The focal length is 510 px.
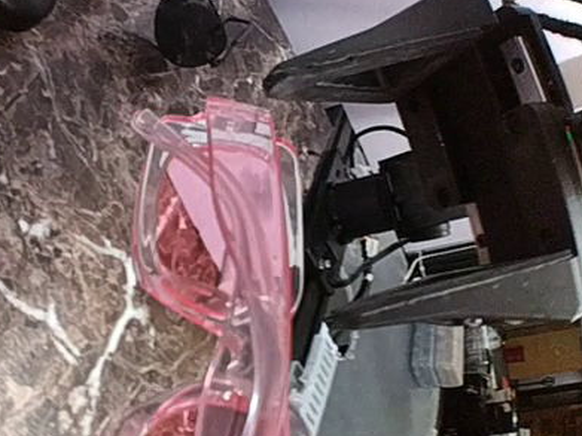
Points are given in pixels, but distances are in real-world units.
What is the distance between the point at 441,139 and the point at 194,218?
11.6 centimetres

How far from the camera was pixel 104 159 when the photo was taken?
0.911 feet

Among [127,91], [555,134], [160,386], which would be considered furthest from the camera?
[127,91]

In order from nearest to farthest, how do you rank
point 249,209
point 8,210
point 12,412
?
point 249,209, point 12,412, point 8,210

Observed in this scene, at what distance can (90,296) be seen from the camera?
24.4 centimetres

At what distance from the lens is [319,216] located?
1.705 feet

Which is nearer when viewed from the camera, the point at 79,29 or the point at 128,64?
the point at 79,29

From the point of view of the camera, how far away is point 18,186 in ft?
0.719

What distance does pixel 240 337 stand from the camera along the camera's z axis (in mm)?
102

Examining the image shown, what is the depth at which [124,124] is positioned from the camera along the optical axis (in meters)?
0.300

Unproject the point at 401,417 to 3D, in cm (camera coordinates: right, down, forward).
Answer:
(15.7, 26.6, 65.3)

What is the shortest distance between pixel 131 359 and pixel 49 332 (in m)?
0.056

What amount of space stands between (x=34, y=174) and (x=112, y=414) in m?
0.129

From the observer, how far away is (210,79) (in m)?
0.409

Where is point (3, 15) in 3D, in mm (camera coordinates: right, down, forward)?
(-134, -102, 207)

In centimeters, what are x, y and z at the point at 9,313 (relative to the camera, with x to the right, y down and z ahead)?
(-12.3, 4.1, 19.8)

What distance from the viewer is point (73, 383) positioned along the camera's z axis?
220mm

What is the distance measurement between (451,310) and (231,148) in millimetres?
77

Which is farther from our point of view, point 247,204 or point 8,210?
point 8,210

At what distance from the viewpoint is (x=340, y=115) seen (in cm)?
70.6

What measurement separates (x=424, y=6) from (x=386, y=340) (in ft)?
1.788

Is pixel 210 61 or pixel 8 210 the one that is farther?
pixel 210 61
